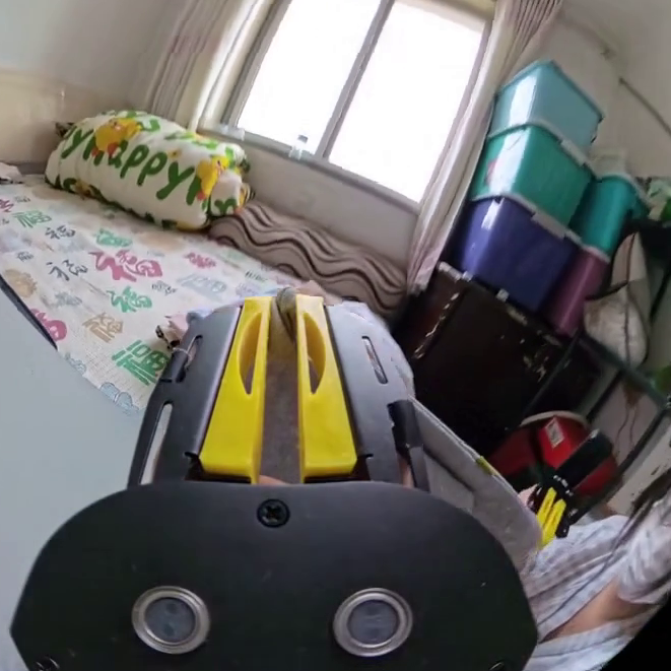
the surface at (x=486, y=250) observed depth - 98.6 centimeters
proximity winner the surface at (x=209, y=124) vs the surface at (x=517, y=194) - the surface at (x=517, y=194)
farther from lens, the surface at (x=408, y=212) or the surface at (x=290, y=531) - the surface at (x=408, y=212)
the surface at (x=367, y=119) z distance from camera - 144.9 centimeters
